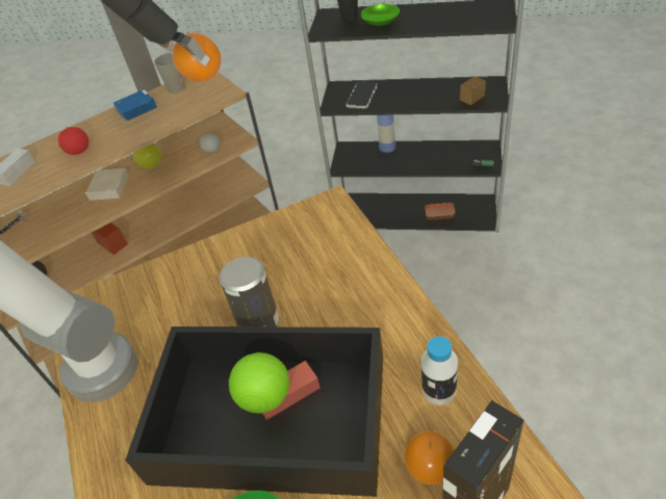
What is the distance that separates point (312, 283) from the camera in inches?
38.68

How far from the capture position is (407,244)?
2249mm

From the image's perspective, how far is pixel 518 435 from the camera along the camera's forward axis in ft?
1.991

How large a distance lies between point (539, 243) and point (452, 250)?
0.314 meters

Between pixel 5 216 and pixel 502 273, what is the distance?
156.5cm

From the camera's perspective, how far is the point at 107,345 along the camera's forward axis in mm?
865

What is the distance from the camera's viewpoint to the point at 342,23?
1829 millimetres

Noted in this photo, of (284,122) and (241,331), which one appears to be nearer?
(241,331)

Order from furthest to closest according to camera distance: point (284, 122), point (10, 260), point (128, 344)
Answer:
1. point (284, 122)
2. point (128, 344)
3. point (10, 260)

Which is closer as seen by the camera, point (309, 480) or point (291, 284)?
point (309, 480)

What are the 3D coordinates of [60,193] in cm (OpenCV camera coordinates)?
(-75.6, -15.5, 166.0)

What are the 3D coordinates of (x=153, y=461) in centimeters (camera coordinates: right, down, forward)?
(-21.6, 25.4, 71.8)

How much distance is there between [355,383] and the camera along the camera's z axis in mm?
840

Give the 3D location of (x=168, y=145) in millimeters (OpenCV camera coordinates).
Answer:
(-486, -308, 1761)

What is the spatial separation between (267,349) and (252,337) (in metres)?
0.035

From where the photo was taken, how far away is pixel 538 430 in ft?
5.535

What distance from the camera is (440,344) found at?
0.746 metres

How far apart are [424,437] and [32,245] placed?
121.0 cm

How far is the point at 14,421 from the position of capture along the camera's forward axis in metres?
1.923

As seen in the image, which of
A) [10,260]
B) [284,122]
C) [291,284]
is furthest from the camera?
[284,122]

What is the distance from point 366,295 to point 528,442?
1.061 feet

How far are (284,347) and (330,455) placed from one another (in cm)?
16.4
